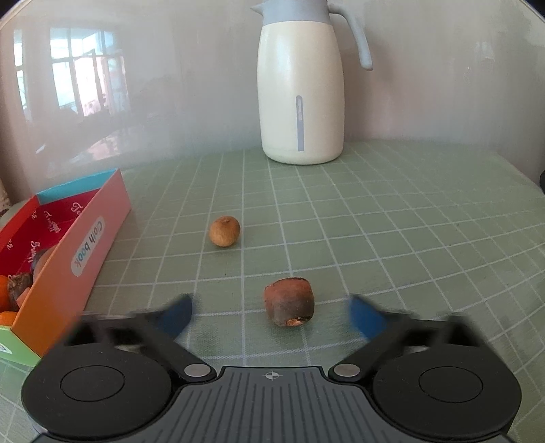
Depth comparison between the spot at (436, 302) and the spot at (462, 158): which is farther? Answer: The spot at (462, 158)
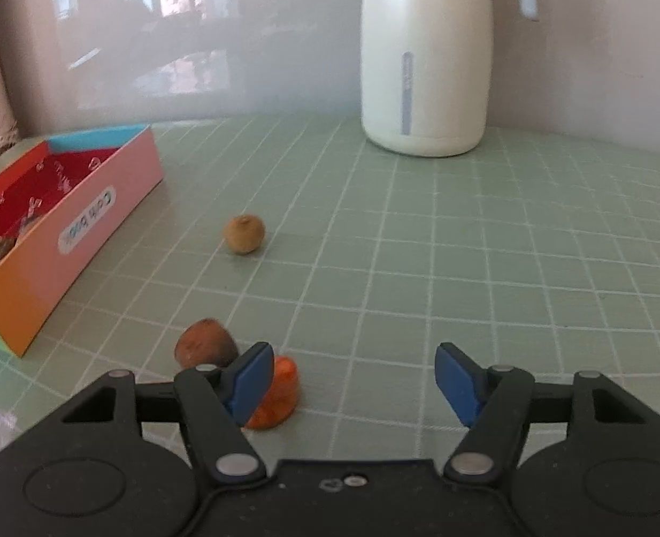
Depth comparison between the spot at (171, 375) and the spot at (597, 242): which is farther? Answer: The spot at (597, 242)
